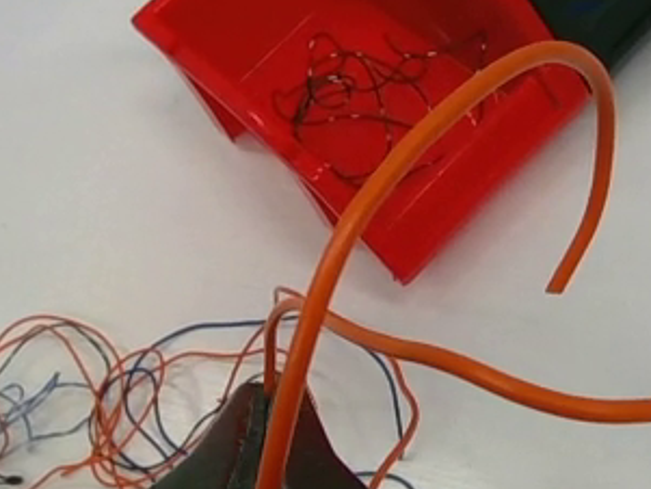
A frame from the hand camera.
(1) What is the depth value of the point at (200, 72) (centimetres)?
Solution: Approximately 39 cm
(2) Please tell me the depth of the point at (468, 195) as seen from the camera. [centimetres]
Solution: Approximately 38 cm
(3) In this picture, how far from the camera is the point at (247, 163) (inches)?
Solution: Approximately 18 in
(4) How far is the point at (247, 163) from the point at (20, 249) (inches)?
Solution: Approximately 6 in
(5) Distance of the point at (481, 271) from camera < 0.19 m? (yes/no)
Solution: No
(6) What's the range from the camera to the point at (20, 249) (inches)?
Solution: Approximately 19 in
